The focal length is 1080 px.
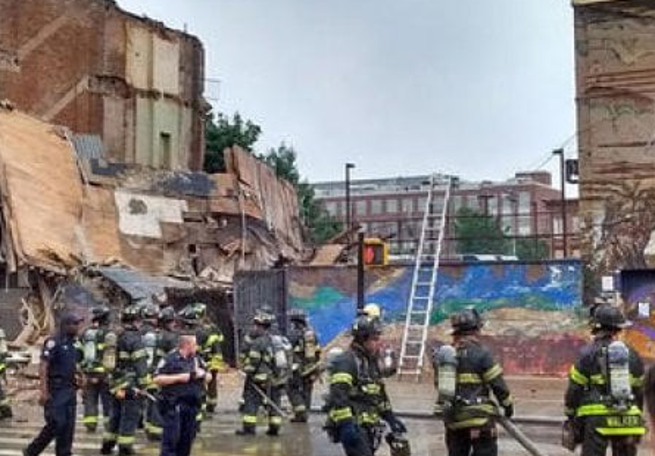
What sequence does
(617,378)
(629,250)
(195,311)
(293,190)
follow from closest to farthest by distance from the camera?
(617,378), (195,311), (629,250), (293,190)

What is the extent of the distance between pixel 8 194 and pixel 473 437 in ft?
65.1

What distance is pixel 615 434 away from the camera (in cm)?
860

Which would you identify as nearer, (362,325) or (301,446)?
(362,325)

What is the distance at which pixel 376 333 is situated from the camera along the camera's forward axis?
8980mm

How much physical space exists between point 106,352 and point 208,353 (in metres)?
1.54

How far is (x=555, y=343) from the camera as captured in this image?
23.8m

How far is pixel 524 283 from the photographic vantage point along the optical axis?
24143mm

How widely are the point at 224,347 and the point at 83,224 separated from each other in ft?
16.6

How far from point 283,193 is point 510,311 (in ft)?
47.0

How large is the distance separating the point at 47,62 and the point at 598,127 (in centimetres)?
1975

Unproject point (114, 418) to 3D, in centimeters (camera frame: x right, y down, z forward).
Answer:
(-273, 243, 1380)

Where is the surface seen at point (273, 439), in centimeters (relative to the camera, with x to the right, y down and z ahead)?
(-77, 298, 1532)

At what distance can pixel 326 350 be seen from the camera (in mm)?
26201

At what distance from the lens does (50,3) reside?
119 ft

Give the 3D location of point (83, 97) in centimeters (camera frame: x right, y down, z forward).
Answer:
(-841, -448, 3681)

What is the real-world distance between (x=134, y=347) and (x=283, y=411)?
509 cm

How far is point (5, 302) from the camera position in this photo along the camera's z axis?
26520 mm

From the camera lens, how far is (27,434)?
1604 centimetres

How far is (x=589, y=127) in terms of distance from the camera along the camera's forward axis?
23981mm

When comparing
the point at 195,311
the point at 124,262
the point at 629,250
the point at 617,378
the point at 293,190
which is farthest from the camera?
the point at 293,190

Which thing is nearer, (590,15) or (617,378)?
(617,378)
